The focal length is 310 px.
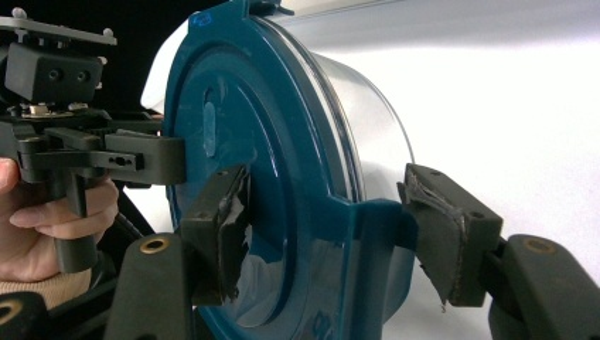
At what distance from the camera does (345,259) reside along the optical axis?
74 mm

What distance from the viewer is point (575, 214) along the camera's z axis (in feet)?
0.435

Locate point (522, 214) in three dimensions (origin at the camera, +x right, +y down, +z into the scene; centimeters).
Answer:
(10.6, 2.1, 14.4)

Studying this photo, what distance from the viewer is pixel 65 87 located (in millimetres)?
195

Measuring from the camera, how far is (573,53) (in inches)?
6.17

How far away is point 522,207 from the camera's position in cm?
14.6

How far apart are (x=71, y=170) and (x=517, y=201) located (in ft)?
0.759

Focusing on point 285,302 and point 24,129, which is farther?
point 24,129

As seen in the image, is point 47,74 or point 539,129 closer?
point 539,129

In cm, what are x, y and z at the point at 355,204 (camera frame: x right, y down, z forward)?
(1.3, 0.8, 7.1)

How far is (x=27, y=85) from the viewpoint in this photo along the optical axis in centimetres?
17.6

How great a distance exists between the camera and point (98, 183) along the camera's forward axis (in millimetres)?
217

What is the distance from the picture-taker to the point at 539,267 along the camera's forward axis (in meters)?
0.056

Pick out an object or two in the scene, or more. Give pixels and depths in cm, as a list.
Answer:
- blue-lidded container [283, 176]: 8.7 cm

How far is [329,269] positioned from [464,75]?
0.170 metres

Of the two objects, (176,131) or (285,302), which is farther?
(176,131)

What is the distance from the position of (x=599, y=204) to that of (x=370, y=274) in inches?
4.80
